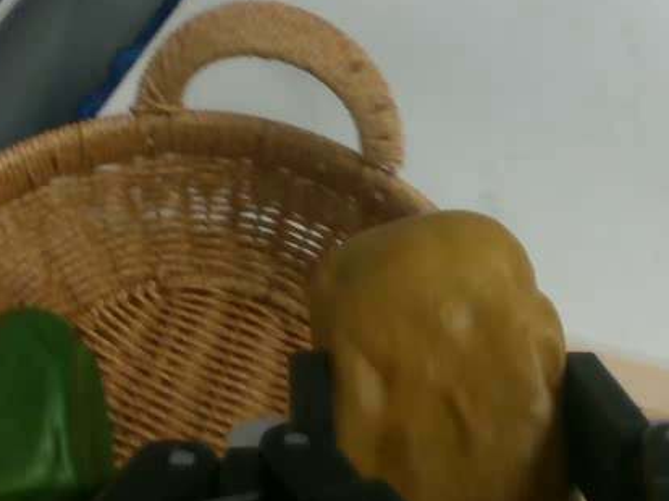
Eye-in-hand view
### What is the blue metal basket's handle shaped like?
The basket is tan wicker, not blue metal; its handle is an arch.

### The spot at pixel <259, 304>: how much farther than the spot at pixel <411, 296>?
25.8cm

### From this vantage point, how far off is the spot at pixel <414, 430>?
16.2cm

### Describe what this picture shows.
A dark gripper holds a yellow-orange pepper beside a woven basket with a looped handle, with a shiny green object at the left and a white surface behind.

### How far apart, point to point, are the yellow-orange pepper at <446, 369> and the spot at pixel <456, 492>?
2.0cm

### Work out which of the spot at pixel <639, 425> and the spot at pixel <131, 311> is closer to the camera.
The spot at pixel <639, 425>

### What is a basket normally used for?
Holding or carrying things.

